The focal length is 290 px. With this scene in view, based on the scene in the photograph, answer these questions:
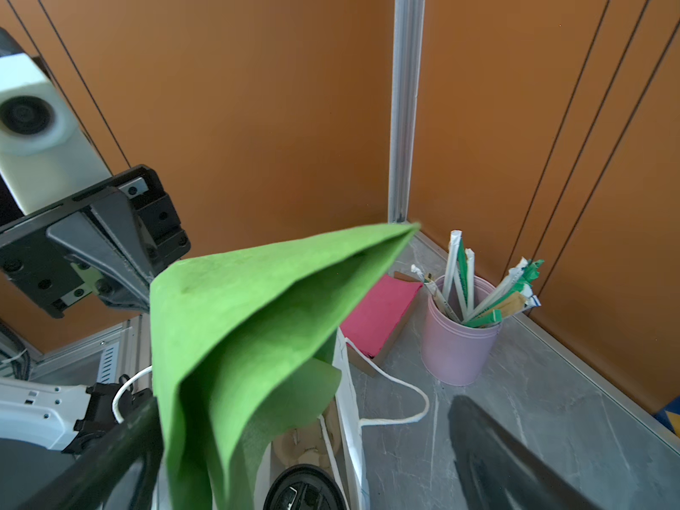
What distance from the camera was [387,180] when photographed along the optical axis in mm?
845

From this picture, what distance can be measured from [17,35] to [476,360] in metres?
0.826

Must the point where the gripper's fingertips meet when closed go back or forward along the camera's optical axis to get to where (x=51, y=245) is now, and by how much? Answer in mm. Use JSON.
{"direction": "forward", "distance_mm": 55}

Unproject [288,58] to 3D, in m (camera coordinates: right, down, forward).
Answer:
(-0.105, -0.367, 0.550)

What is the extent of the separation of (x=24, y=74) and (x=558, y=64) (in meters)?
0.587

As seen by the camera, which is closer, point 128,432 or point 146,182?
point 128,432

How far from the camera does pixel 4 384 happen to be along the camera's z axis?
32.1cm

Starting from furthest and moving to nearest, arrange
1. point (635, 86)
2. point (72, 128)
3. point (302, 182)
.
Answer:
point (302, 182)
point (635, 86)
point (72, 128)

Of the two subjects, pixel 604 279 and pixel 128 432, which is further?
pixel 604 279

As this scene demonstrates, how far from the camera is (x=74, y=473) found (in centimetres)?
5.9

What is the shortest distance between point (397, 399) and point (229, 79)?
62.9cm

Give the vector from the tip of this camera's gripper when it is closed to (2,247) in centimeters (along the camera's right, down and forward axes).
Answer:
(-16.8, -5.1, 3.8)

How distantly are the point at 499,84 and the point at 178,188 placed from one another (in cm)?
63.6

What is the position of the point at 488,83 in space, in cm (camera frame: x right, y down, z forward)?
(26.1, -28.8, 54.0)

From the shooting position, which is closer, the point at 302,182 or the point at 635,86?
the point at 635,86

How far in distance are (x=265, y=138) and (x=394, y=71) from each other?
335 mm

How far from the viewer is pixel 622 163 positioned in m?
0.426

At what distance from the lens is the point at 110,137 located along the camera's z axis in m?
0.470

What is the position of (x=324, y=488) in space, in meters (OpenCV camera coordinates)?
(-0.019, 0.226, 0.302)

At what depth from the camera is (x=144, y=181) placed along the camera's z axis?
19.3 cm

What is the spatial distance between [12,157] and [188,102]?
453 mm

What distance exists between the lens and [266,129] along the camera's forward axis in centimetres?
60.0

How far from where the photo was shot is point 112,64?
42.2 cm

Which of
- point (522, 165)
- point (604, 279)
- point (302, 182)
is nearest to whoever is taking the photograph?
point (604, 279)

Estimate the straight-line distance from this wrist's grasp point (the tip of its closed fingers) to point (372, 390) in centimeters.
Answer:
47.8

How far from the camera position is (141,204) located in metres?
0.196

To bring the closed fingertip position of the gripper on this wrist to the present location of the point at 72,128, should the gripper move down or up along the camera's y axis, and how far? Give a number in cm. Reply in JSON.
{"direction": "up", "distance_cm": 11.1}
